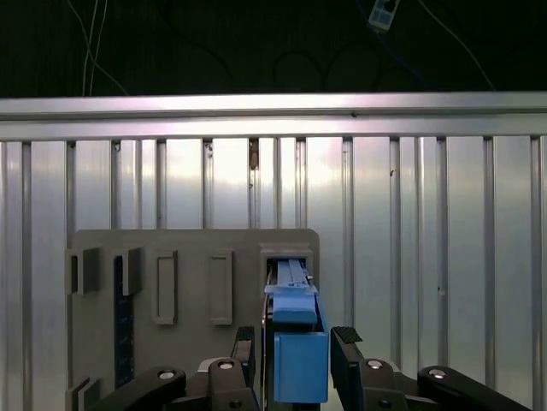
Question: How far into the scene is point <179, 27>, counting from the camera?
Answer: Around 1.109 m

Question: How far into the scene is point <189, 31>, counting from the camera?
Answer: Around 1.107 m

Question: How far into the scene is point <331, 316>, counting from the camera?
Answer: Around 0.283 m

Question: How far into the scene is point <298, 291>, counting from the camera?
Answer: Around 0.142 m

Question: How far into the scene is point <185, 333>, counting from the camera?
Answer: Around 0.278 m

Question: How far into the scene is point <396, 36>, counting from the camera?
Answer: Around 1.088 m

